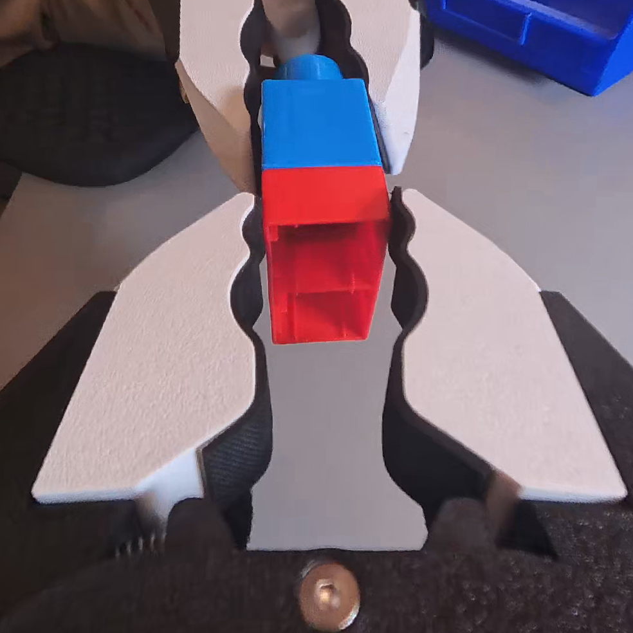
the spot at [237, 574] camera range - 5.6 centimeters
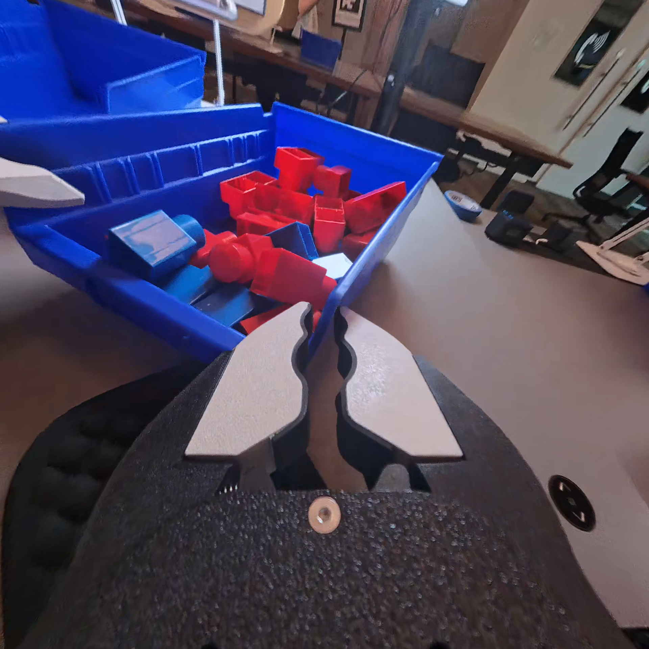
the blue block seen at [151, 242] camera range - 17.1 centimeters
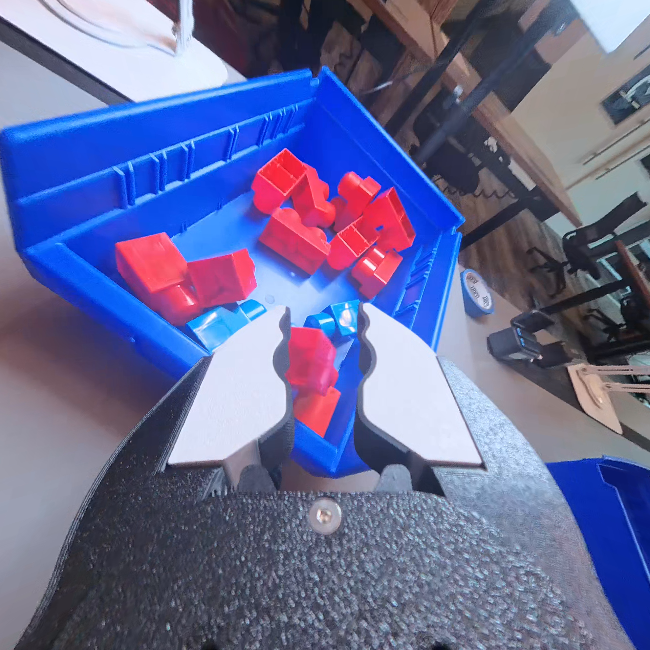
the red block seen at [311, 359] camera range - 16.8 centimeters
